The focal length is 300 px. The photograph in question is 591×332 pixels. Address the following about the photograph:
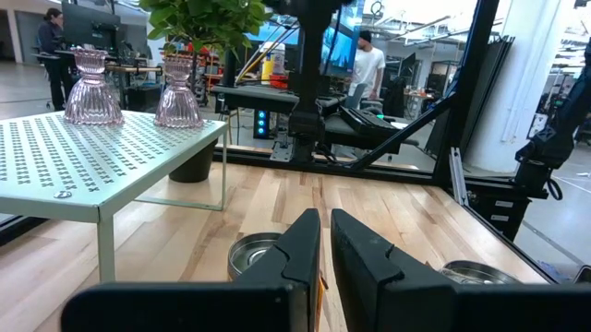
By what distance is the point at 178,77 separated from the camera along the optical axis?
41.0 centimetres

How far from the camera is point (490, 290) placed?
1.38 inches

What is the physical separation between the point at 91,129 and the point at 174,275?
193mm

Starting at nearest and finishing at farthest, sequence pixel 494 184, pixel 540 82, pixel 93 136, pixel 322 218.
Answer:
pixel 93 136 < pixel 322 218 < pixel 494 184 < pixel 540 82

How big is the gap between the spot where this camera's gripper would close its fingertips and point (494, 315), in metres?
0.075

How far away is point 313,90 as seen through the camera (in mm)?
672

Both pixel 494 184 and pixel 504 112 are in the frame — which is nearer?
pixel 494 184

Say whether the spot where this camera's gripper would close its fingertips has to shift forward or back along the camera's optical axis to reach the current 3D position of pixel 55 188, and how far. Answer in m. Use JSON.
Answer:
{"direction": "forward", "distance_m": 0.088}

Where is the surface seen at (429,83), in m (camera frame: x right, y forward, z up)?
(1.517, 3.424, 0.990)

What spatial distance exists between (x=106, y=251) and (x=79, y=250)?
0.626 ft

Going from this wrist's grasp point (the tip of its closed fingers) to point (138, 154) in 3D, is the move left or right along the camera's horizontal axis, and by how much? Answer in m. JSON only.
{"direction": "left", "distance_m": 0.160}

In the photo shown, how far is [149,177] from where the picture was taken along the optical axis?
0.792ft

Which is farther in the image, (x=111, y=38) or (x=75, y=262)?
(x=111, y=38)

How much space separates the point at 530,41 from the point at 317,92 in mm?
3126

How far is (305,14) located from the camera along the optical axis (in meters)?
0.612

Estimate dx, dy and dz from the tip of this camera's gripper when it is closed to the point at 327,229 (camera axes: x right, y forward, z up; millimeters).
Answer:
(32, 318, -66)

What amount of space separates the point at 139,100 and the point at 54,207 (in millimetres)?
3385

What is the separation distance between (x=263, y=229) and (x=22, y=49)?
15.963 ft

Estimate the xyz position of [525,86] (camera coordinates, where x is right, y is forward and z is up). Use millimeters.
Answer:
(2170, 2816, 793)

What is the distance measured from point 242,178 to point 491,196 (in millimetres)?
501

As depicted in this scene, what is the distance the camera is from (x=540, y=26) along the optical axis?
2666 millimetres

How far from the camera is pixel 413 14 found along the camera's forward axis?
3389 millimetres

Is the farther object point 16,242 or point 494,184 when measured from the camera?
point 494,184

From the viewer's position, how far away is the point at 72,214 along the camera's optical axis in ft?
0.604

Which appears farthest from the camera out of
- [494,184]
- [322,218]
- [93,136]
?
[494,184]

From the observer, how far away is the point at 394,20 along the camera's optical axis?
340.7cm

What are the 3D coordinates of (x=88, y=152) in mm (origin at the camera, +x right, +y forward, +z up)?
(-191, 270, 15)
